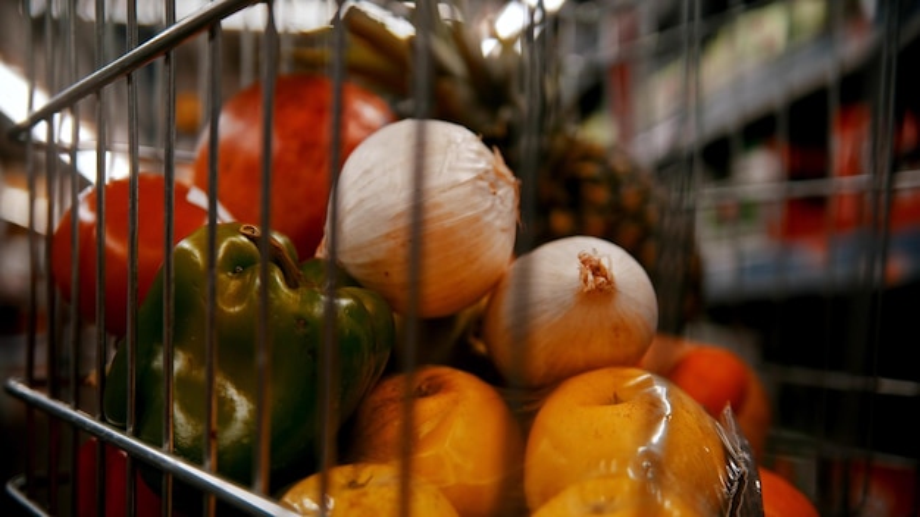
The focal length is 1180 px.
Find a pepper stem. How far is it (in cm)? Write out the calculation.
Location: (277, 256)
Edges: (247, 225), (302, 284)
Size in pixels = sqrt((302 - 247)^2 + (284 - 225)^2) = 81 px
Real size ≈ 2.8 cm
Distance from the camera = focal length * real size / size in pixels = 1180 * 2.8 / 81 = 40.8 cm
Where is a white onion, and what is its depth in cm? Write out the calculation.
Location: (446, 215)
Edges: (371, 135), (481, 297)
Size in pixels = sqrt((481 - 371)^2 + (297 - 135)^2) = 196 px
Real size ≈ 7.2 cm
Distance from the camera = focal length * real size / size in pixels = 1180 * 7.2 / 196 = 43.3 cm
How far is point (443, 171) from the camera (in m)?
0.43
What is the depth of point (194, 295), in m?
0.43
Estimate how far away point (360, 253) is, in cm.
43.8
